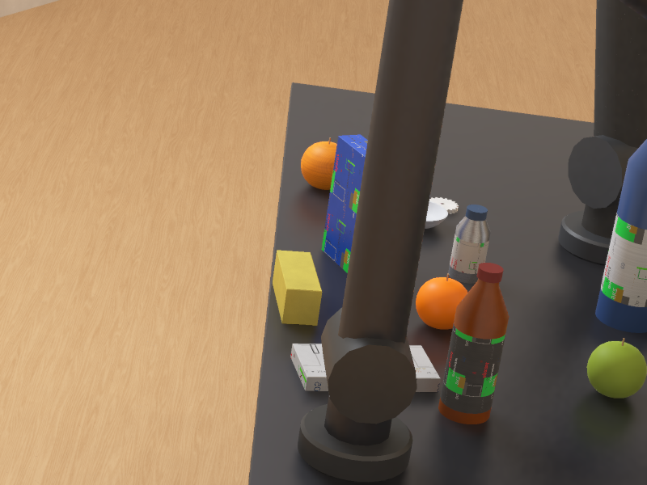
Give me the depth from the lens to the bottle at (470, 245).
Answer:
Somewhere near 2.54 m.
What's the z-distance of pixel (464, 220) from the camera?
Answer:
Maybe 2.54 m.
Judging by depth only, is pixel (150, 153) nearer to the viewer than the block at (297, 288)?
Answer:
no
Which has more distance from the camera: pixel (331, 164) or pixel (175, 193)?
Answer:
Pixel (175, 193) is deeper.
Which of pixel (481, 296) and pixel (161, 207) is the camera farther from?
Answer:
Looks like pixel (161, 207).
